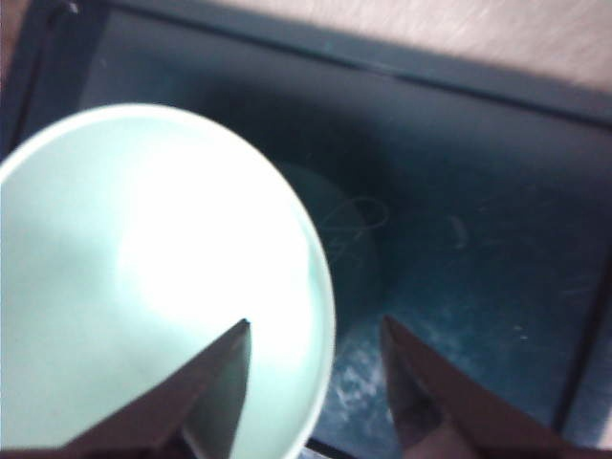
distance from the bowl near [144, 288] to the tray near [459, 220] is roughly 125mm
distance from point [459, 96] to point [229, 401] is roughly 125mm
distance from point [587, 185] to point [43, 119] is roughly 219mm
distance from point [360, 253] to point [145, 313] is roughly 90mm
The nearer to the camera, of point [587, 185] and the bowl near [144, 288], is point [587, 185].
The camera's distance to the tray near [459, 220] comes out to 154mm.
